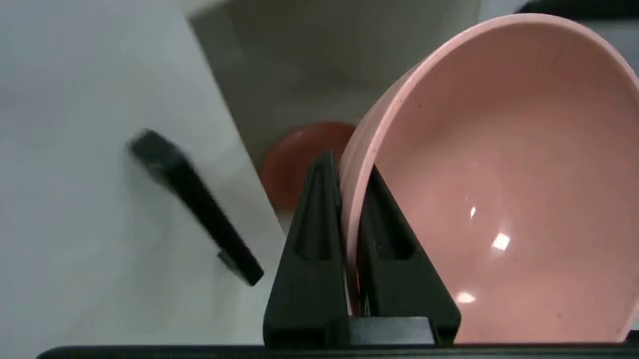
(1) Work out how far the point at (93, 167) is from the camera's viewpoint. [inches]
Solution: Approximately 3.6 in.
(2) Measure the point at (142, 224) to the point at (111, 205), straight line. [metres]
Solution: Approximately 0.014 m.
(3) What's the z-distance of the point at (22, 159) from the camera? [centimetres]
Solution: Approximately 7.8 cm.
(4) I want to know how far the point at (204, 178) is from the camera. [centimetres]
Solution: Approximately 12.7 cm.
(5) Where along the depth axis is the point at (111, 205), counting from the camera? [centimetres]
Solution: Approximately 10.0 cm.
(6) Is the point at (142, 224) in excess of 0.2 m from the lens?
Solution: No.
